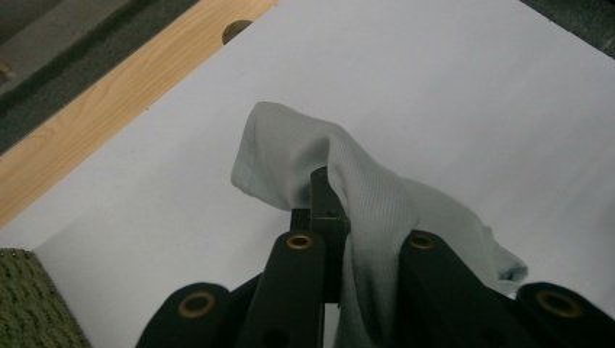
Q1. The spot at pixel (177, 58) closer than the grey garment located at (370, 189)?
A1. no

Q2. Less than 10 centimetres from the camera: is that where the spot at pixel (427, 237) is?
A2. yes

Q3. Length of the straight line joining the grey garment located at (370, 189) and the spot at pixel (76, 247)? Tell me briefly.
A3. Around 34.8 centimetres.

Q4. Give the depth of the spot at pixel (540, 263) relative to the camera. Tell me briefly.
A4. About 28.1 centimetres from the camera.

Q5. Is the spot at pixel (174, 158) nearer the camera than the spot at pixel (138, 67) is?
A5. yes

